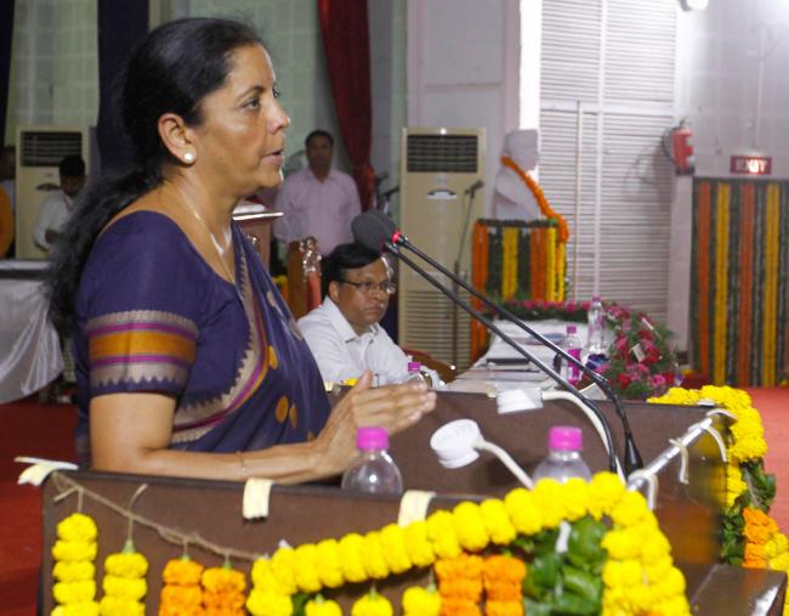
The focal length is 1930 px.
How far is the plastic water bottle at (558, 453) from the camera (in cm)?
289.0
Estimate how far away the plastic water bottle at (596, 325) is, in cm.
937.5
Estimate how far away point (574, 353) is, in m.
8.55
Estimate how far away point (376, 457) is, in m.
2.96
